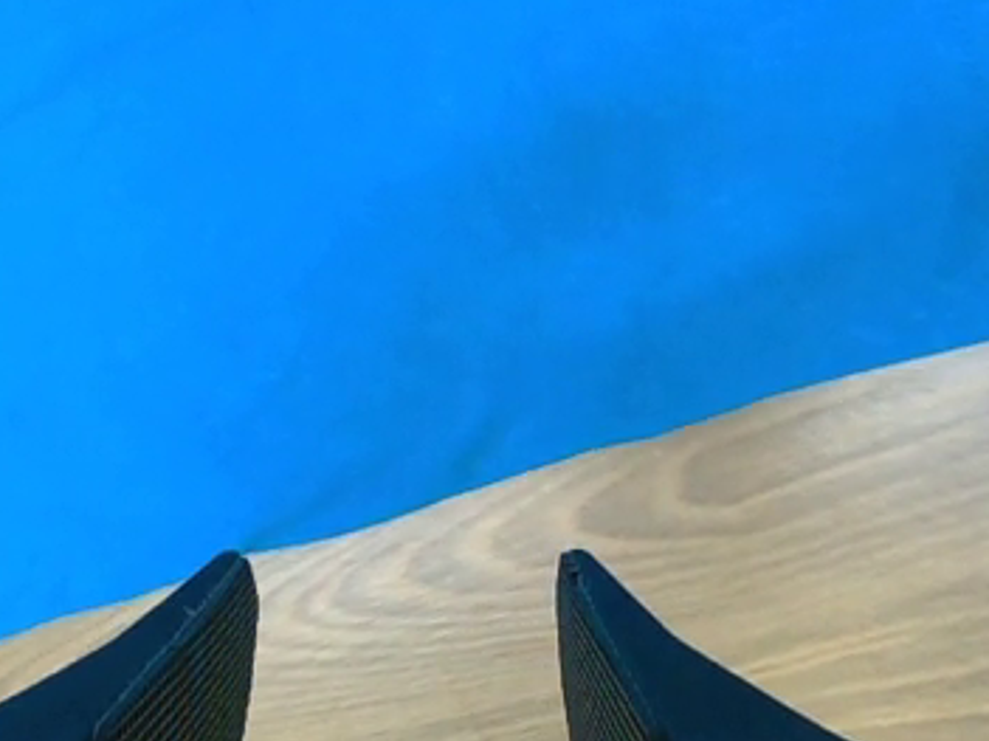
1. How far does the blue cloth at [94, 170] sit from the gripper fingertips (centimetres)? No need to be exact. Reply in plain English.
The gap is 14 cm.
